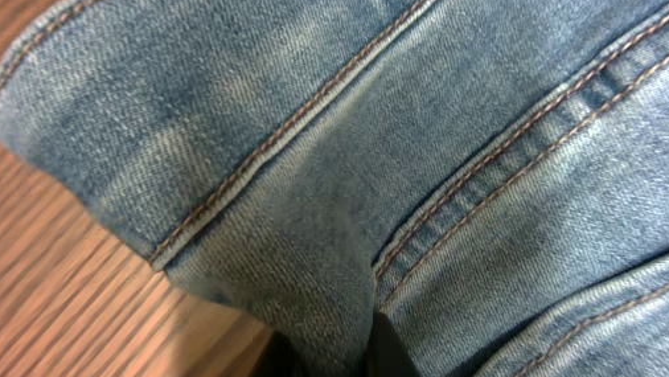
Guess how far the jeans at (443, 115) is from the lens. In centimeters, please. Number only.
10.2

Guess how far point (434, 262) is from the lens. In centimeters, please. Number only.
10.0

Guess how far point (484, 345) is from the lens. In centimeters, please. Number only.
10.1

Guess how far point (508, 343) is from the lens. In centimeters, please. Number only.
10.0

Guess how far point (183, 17) is from the lens. In centimeters, please. Number only.
8.2

Guess how far point (243, 70) is from the lens. In centimeters, please. Number only.
8.7

Find the distance between the jeans at (443, 115) and point (183, 17). In centimeters, please. Number only.
6.1

Tell me how far into the scene point (423, 32) sits, measured from the camera. In centimeters, please. Number only.
10.1

